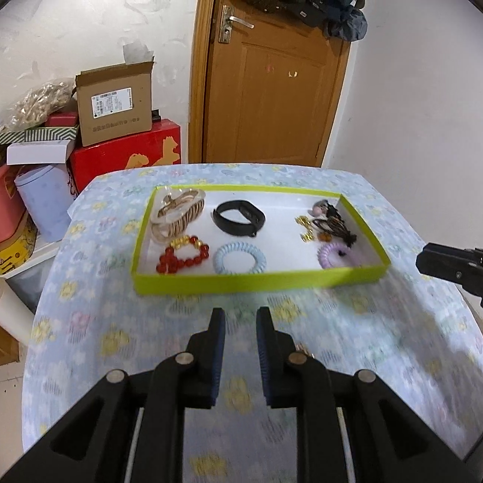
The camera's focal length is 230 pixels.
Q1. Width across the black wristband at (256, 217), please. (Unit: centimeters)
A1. Approximately 6.4 cm.

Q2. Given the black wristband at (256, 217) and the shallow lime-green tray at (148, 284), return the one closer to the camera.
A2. The shallow lime-green tray is nearer.

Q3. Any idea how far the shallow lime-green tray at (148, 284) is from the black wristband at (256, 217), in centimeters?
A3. It comes to 15.4 cm.

